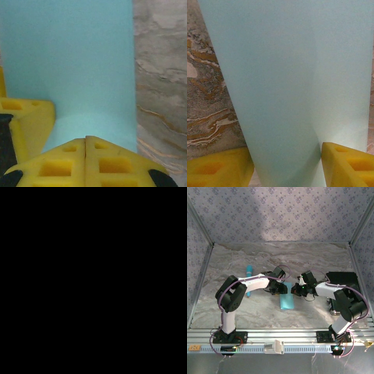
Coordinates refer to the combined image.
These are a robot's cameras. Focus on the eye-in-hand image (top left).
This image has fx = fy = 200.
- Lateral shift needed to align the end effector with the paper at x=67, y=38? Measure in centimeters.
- Left by 1.0cm
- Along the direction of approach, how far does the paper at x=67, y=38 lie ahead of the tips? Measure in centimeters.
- 4.8cm
